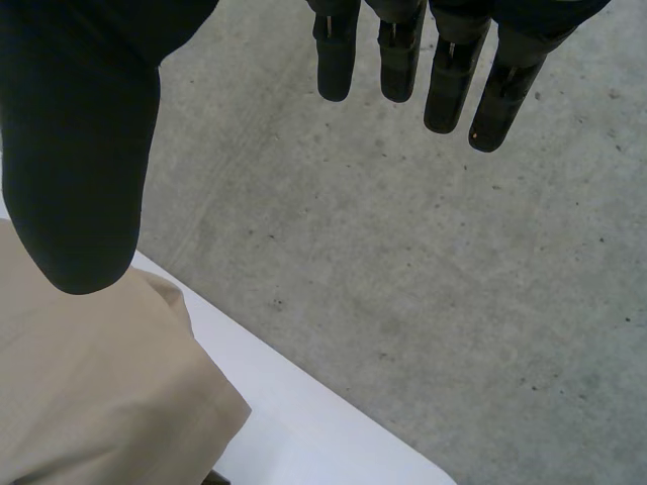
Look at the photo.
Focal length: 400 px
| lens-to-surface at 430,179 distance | 65.4 cm |
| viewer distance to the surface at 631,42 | 58.6 cm |
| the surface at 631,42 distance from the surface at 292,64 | 51.6 cm |
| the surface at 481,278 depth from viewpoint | 65.4 cm |
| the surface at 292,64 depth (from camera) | 67.4 cm |
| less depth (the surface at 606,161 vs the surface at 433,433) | The surface at 606,161 |
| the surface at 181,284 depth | 73.6 cm |
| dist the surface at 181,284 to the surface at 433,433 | 52.5 cm |
